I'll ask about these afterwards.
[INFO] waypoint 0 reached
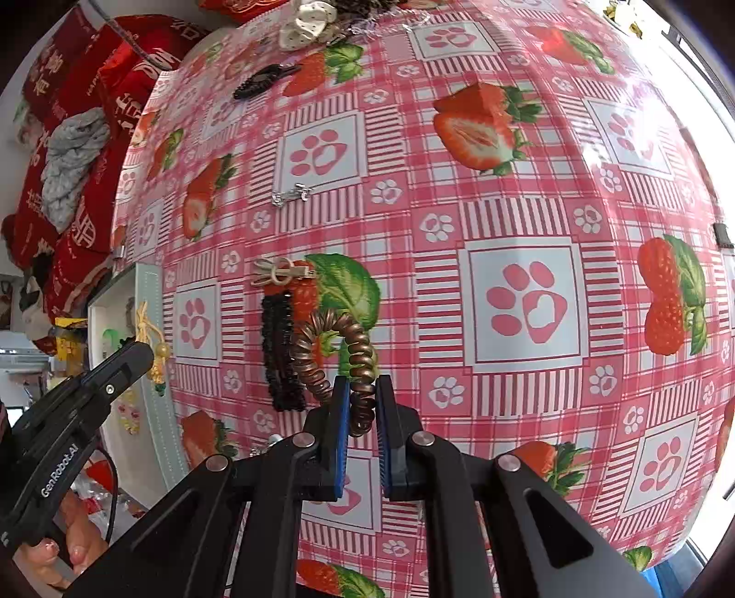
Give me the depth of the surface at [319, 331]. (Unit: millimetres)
136 mm.

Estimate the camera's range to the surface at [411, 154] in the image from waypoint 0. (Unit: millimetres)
162 mm.

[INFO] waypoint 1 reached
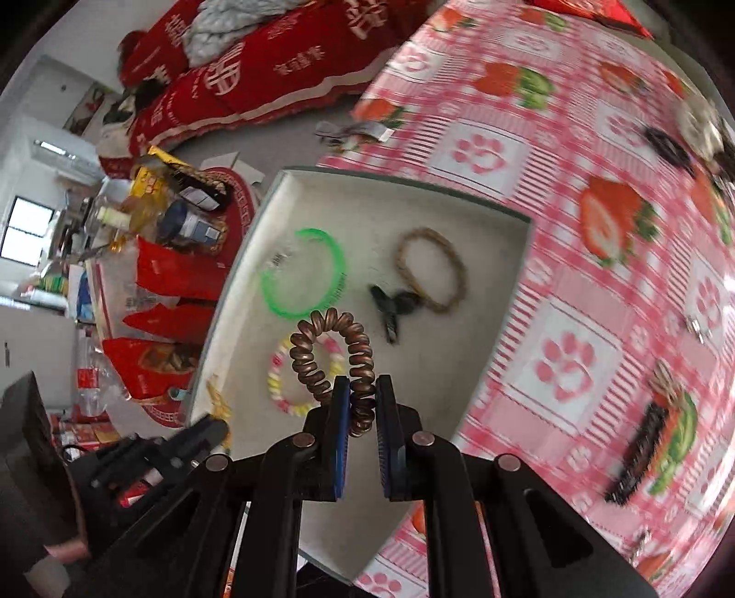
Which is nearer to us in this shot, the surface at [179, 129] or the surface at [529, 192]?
The surface at [529, 192].

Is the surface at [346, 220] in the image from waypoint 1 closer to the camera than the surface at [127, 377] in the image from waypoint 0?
No.

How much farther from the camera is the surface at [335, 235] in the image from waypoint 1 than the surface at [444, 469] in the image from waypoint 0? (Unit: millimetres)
164 mm.

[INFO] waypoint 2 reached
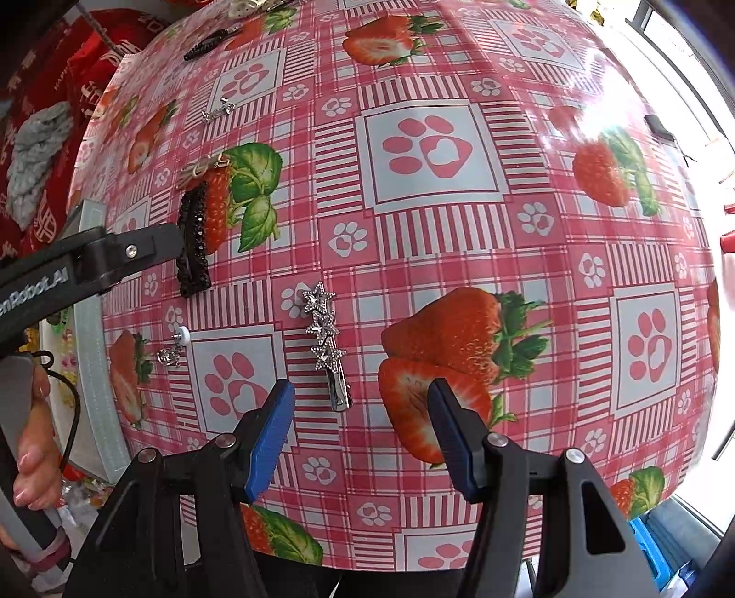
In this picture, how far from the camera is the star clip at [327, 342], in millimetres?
132 mm.

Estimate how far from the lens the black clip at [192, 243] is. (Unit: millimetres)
153 mm.

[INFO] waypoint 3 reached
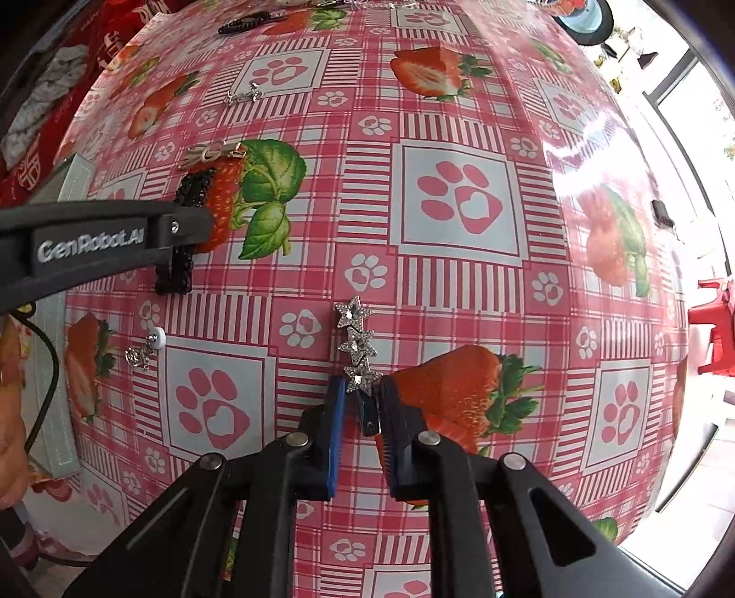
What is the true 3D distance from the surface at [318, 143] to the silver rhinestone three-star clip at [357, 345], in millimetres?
118 mm.

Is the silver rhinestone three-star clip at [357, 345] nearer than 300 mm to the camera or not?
Yes.

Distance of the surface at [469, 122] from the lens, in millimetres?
141 mm.

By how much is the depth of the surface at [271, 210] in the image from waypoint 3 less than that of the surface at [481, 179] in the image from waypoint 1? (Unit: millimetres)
50 mm.

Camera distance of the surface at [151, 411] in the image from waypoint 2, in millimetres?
173 mm.

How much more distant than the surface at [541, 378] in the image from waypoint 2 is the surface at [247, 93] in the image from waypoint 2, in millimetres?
47 mm.

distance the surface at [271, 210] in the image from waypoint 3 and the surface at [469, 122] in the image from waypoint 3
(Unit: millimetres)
136 mm.

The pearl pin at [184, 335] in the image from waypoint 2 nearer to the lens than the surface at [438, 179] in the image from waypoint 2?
No.

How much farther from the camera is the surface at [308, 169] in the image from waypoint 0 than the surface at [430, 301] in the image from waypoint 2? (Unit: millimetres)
60 mm.

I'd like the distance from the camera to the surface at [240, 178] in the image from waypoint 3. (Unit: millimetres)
142 mm.

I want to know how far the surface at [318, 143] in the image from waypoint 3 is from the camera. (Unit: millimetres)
143 mm.

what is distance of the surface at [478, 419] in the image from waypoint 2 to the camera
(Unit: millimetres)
84 mm.

